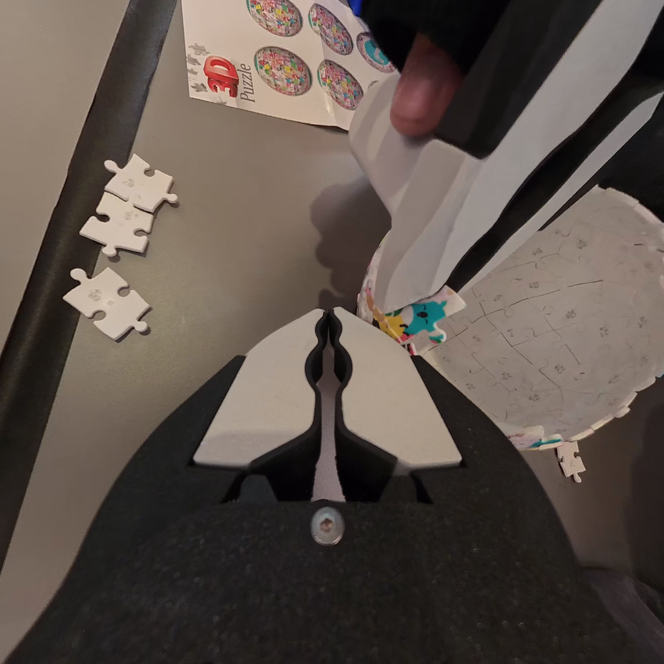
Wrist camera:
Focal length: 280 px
Q1. Tell me the distance from the viewpoint to point (453, 158). Report lengths in cm.
A1. Roughly 6.1 cm from the viewpoint.

Q2. In terms of depth, which comes first from the camera: point (30, 402) or point (16, 38)?
A2. Point (30, 402).

Q3. Need depth of point (190, 465) from the camera. Report lengths in cm.
A3. That's 6.3 cm.

